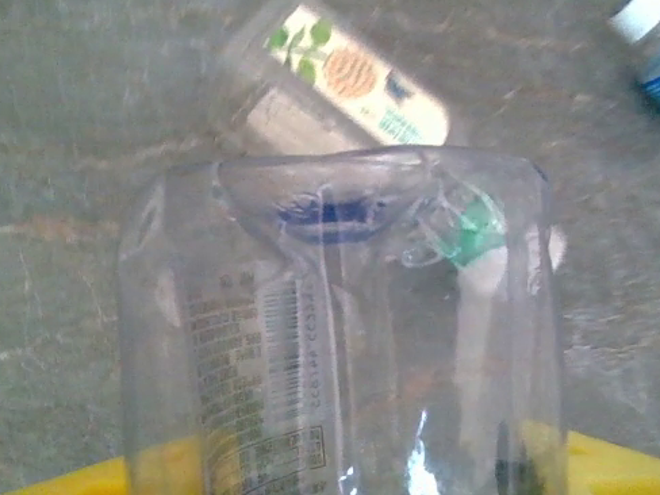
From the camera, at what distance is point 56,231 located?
21.7cm

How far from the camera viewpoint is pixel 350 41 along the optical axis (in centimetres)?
21.0

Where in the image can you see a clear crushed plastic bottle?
(344,357)

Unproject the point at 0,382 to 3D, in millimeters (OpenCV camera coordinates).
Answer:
(-118, 49, 198)

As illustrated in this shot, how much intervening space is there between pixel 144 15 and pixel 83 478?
234 millimetres

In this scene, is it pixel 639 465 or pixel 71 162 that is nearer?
pixel 639 465

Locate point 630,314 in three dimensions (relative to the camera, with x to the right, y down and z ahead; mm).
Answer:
(166, 37, 282)

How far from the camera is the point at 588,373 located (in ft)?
0.866

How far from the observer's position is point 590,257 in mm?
286

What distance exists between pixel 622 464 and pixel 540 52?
0.307 meters

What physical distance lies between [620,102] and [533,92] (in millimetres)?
67

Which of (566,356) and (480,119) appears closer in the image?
(566,356)

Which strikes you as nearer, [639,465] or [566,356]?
[639,465]

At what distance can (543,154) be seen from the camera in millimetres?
298

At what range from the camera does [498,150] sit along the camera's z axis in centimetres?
28.9

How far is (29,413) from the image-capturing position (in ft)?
0.647

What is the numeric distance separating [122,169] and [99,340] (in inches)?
2.84

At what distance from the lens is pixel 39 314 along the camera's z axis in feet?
0.680
